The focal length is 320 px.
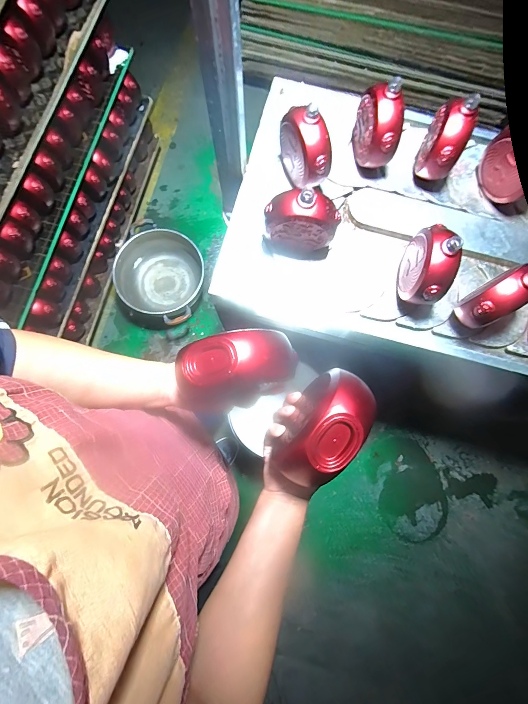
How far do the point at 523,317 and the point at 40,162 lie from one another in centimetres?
118.6

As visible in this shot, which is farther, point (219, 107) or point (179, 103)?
point (179, 103)

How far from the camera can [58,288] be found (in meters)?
0.984

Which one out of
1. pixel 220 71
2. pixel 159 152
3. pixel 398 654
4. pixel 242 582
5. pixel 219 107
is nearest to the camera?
pixel 242 582

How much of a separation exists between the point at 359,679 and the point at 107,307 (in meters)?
1.620

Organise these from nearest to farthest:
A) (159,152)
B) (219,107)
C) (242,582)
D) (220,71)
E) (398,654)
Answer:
1. (242,582)
2. (220,71)
3. (219,107)
4. (398,654)
5. (159,152)

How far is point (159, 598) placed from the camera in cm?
21.5

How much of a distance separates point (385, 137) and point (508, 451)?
1.155 m

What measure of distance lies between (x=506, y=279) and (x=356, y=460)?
88.2cm

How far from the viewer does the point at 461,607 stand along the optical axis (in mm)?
1121

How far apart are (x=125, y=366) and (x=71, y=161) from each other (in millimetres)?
841

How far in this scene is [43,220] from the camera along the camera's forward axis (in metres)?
0.869

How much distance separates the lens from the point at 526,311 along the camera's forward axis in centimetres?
64.7

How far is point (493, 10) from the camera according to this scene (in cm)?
102.4

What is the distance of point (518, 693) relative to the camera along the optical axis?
1.139 metres

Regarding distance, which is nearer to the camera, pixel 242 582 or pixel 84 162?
pixel 242 582

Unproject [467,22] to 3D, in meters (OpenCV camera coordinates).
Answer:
(0.686, -1.111, 1.066)

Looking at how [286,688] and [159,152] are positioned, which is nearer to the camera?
[286,688]

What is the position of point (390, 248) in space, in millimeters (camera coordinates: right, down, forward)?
(265, -217, 662)

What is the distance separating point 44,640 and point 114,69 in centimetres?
131.8

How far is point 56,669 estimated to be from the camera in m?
0.146

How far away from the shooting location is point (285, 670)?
1.088 metres

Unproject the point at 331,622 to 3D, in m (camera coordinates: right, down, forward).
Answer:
(0.236, 0.944, 1.103)
